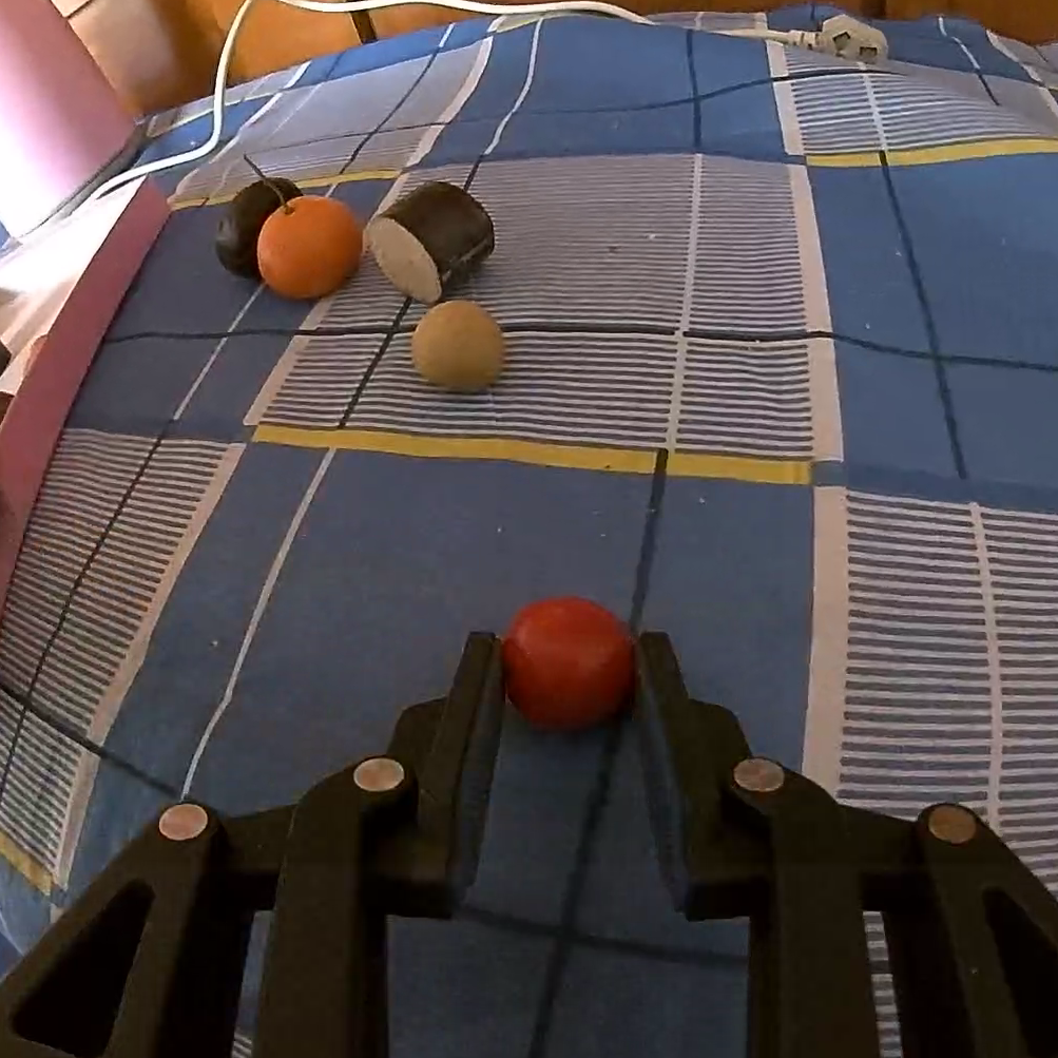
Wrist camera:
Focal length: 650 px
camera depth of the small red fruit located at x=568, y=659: 4.3 inches
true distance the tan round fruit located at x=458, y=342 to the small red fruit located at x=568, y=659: 3.7 inches
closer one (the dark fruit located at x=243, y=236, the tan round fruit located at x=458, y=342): the tan round fruit
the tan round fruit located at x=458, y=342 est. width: 1.0 inches
